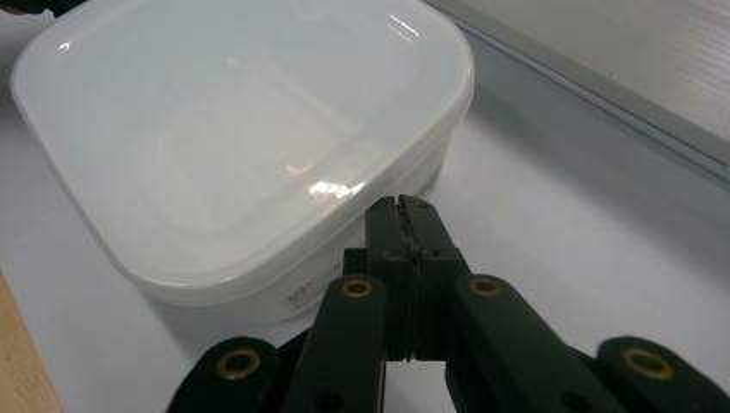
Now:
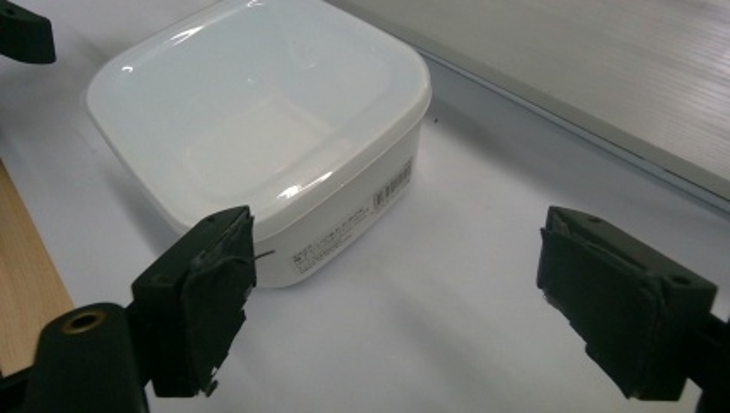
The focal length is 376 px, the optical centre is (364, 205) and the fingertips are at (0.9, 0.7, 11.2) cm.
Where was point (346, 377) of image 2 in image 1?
out of view
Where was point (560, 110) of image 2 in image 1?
[617, 98]
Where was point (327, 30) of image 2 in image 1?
out of view
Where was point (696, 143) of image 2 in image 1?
out of view
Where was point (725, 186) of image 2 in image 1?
out of view
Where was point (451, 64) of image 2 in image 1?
[482, 33]
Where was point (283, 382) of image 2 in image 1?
out of view
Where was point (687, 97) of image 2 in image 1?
out of view
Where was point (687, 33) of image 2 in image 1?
out of view
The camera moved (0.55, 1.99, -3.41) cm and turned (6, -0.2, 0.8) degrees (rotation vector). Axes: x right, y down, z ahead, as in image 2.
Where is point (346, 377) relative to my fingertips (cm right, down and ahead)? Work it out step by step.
Same point in image 1: out of view, so can't triangulate
Depth by eye ≈ 14.8 cm
Right of the camera = (x - centre x) × depth / focal length = (346 - 364) × 14.8 / 376 = -0.7 cm
Down from the camera = (y - centre y) × depth / focal length = (377 - 205) × 14.8 / 376 = 6.8 cm
Offset = (right, down, depth) - fingertips = (-0.7, 6.8, 14.8) - (0.9, 0.7, 11.2) = (-1.6, 6.1, 3.6) cm
Between the fingers? no
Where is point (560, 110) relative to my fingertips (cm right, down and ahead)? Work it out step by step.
Same point in image 1: (617, 98)
Lens distortion: small
Corrected for the turn = (617, 98) rotated by (-6, 0.2, -0.8) degrees = (612, 136)
Parallax in x = 612 - 560 = 52 px
Pixels from centre = 612 - 364 = 248 px
Depth = (focal length × move right - pixels from centre × move ahead) / parallax = (376 × 0.55 - 248 × (-3.41)) / 52 = (206.8 - (-845.68)) / 52 = 1052.48 / 52 = 20.2 cm
Right of the camera = (x - centre x) × depth / focal length = (560 - 364) × 20.2 / 376 = 10.5 cm
Down from the camera = (y - centre y) × depth / focal length = (110 - 205) × 20.2 / 376 = -5.1 cm
Offset = (right, down, depth) - fingertips = (10.5, -5.1, 20.2) - (0.9, 0.7, 11.2) = (9.6, -5.8, 9.0) cm
Between the fingers? no
